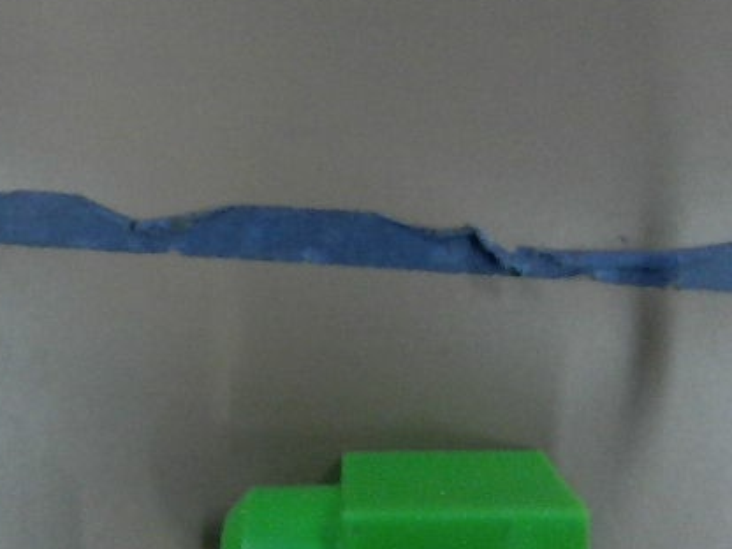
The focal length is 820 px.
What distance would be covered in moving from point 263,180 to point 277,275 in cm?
1.8

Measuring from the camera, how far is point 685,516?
157 mm

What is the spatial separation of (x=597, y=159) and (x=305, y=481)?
8.0 cm

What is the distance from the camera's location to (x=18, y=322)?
151mm

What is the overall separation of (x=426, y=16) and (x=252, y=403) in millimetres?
77

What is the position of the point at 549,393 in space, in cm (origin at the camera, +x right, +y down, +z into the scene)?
(3.4, 2.2, 15.5)

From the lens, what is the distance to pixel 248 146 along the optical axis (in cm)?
14.9

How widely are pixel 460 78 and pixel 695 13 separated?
4.2 cm

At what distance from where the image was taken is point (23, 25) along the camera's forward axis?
146 mm

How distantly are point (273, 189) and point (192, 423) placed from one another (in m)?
0.05

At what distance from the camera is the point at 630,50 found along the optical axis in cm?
14.9

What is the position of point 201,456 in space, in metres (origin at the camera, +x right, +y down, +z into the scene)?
(-0.032, 0.035, 0.154)

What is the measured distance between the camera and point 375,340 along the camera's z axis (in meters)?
0.15

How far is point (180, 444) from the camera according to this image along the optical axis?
154 millimetres

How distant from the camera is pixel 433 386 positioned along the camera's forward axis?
154 mm

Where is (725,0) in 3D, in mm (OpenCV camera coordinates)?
(63, -48, 149)

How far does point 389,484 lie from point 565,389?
0.04m

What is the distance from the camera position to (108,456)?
15.4 cm
